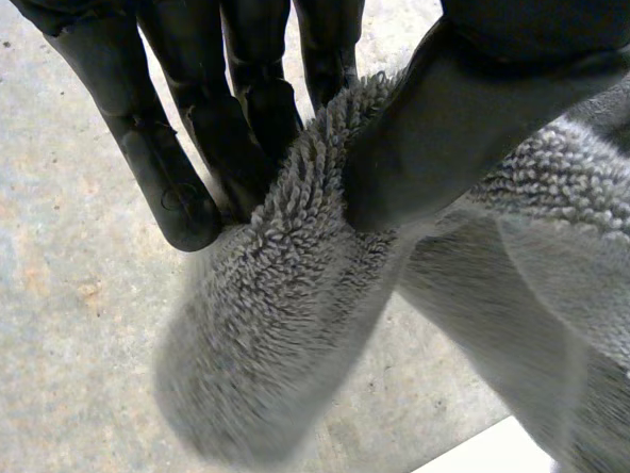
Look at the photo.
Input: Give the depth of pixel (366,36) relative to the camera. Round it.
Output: 30in
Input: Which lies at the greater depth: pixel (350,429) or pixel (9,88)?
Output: pixel (350,429)
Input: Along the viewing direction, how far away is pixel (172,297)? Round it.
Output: 22in
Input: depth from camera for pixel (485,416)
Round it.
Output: 29in
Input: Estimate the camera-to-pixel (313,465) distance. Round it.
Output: 24in
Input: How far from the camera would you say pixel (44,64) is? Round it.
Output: 22in
